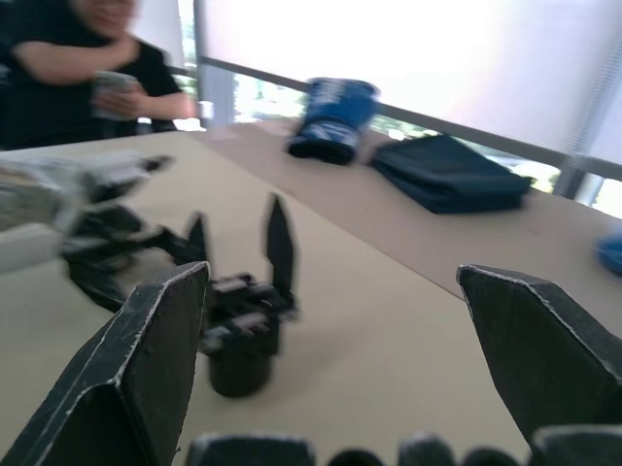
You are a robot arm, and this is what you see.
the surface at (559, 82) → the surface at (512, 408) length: 88 cm
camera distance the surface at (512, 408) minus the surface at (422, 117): -87 cm
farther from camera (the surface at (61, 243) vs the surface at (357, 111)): The surface at (357, 111)
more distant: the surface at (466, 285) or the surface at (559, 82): The surface at (559, 82)
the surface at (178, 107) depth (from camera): 115 cm
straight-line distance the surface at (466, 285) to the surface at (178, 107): 120 cm
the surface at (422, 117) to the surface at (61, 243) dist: 85 cm
